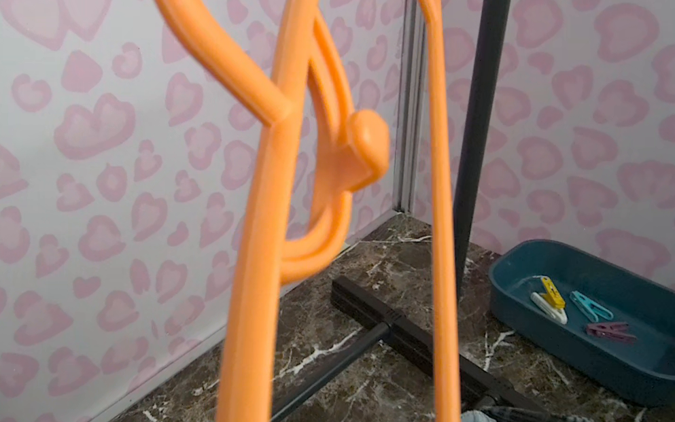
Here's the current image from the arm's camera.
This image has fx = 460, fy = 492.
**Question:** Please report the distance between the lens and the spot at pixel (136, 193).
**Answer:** around 55.4 centimeters

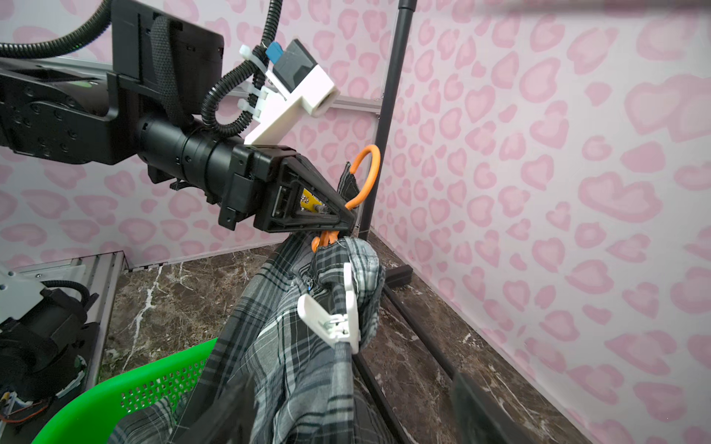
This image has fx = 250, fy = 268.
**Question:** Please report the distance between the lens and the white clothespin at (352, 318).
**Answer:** around 15.0 centimeters

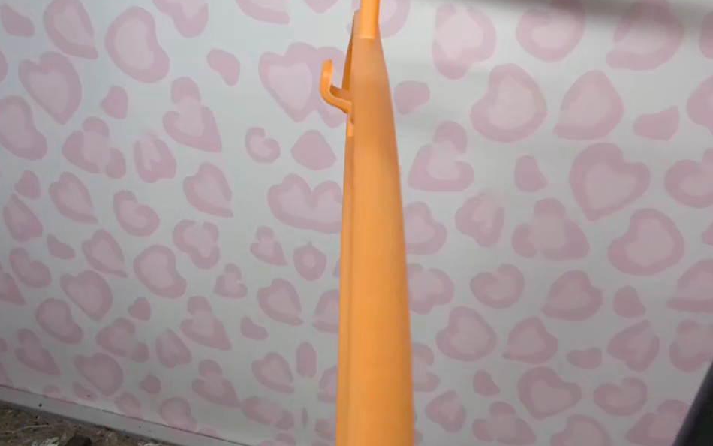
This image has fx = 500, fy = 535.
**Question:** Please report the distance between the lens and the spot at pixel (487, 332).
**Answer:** around 58.6 centimeters

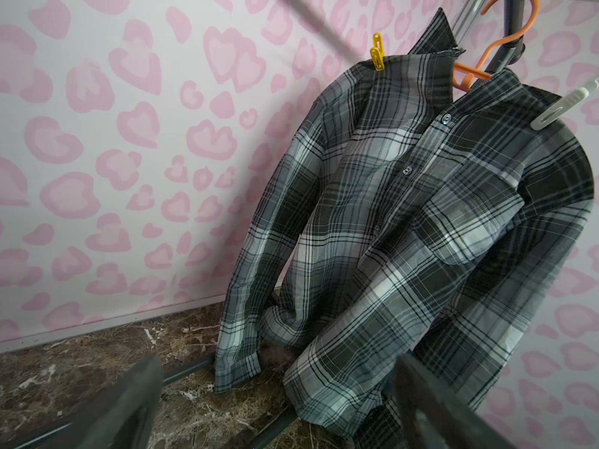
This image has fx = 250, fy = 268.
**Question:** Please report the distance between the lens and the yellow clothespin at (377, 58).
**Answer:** around 36.2 centimeters

